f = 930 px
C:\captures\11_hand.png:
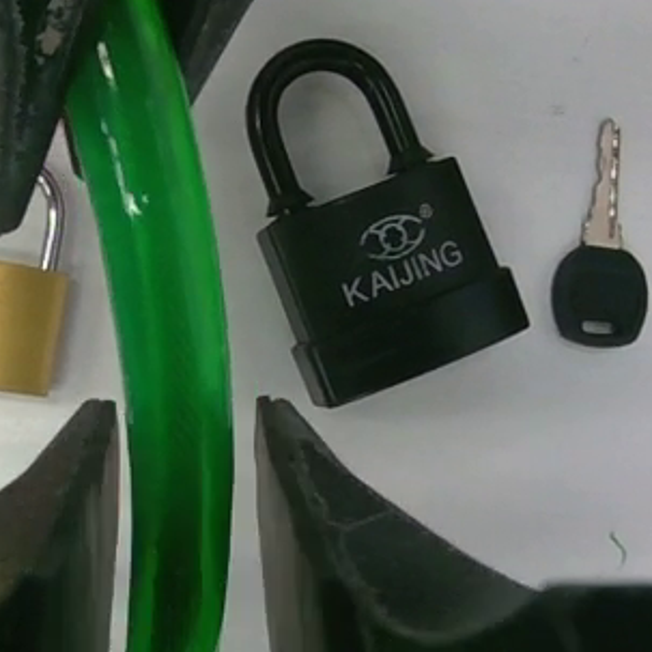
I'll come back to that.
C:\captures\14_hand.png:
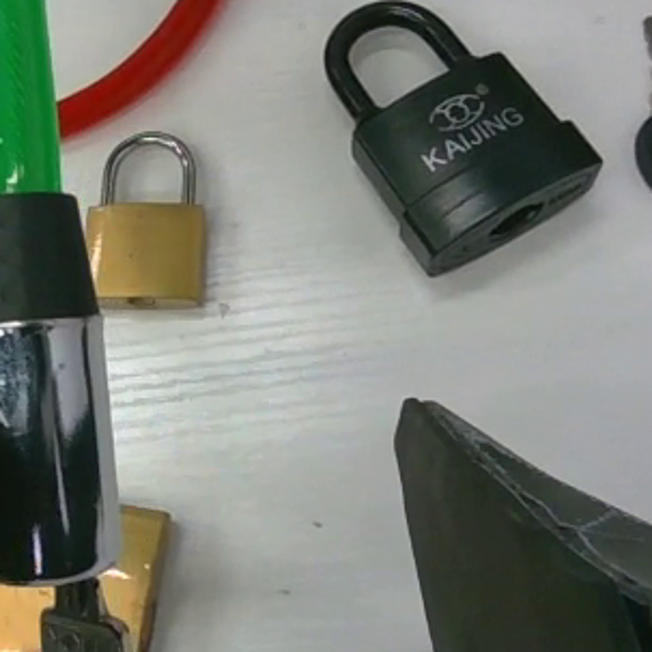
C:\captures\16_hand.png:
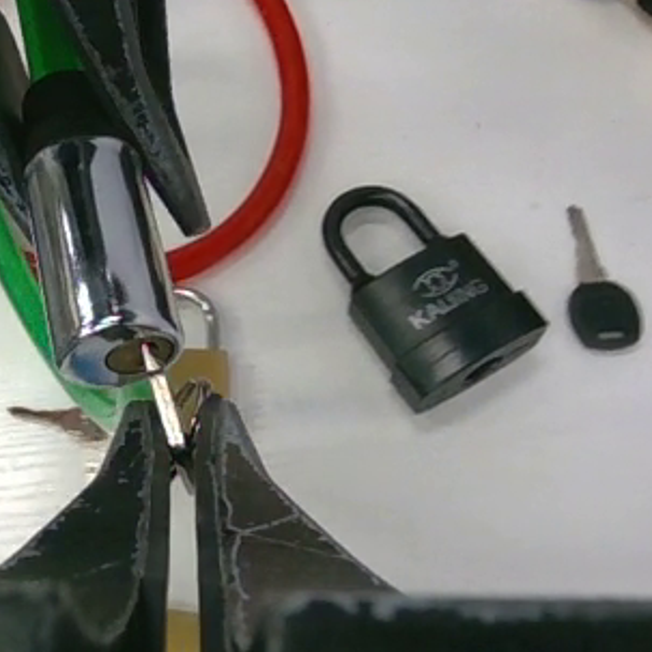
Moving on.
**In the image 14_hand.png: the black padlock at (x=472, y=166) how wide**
Just about 2.1 inches.

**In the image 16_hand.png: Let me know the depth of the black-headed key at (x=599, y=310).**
About 13.9 inches.

